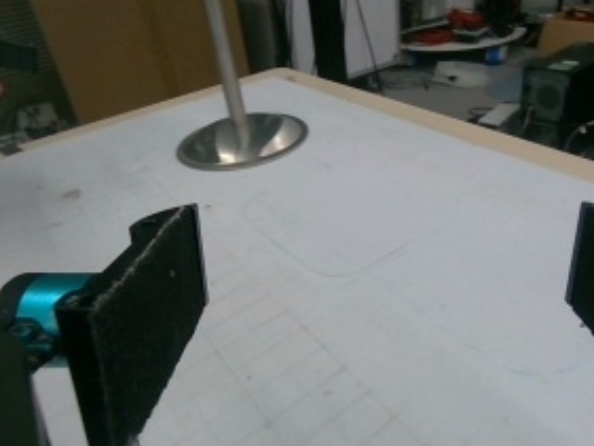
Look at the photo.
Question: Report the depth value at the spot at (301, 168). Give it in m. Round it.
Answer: 0.45

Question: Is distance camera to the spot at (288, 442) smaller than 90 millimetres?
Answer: no

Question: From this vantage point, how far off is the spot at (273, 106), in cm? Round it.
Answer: 61

